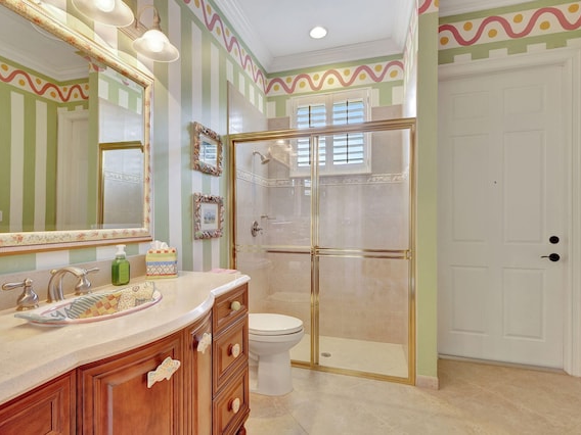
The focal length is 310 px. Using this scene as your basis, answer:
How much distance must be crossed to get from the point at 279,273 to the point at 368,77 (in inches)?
86.1

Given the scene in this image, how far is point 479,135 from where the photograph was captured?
2592 millimetres

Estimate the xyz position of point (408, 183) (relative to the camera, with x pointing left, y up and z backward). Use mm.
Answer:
(-863, 252, -2332)

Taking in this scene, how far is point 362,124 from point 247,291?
1.53m

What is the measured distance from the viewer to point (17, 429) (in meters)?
0.57

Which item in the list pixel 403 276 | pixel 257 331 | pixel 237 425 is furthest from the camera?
pixel 403 276

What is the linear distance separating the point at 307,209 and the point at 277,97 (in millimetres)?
1553

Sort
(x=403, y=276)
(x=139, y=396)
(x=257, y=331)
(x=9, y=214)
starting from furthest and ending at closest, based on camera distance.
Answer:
1. (x=403, y=276)
2. (x=257, y=331)
3. (x=9, y=214)
4. (x=139, y=396)

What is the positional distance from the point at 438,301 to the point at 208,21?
286cm

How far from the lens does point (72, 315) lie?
1.04 metres

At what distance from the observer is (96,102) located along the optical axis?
1.34 m

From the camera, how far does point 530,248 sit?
251cm

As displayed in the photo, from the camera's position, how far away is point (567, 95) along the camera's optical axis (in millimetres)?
2416

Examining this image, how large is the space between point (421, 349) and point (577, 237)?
141 centimetres

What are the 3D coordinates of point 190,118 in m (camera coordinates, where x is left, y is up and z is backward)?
(0.66, 0.65, -2.04)

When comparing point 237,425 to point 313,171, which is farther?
point 313,171

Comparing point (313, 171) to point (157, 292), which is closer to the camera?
point (157, 292)

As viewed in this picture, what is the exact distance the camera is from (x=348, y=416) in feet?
6.09

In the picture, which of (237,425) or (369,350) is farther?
(369,350)

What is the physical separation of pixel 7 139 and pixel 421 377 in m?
2.59

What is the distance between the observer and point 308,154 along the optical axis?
2.65 meters

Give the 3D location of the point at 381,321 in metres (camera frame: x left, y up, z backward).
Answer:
(-0.79, -0.91, -2.76)

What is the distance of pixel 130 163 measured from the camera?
1.53 metres
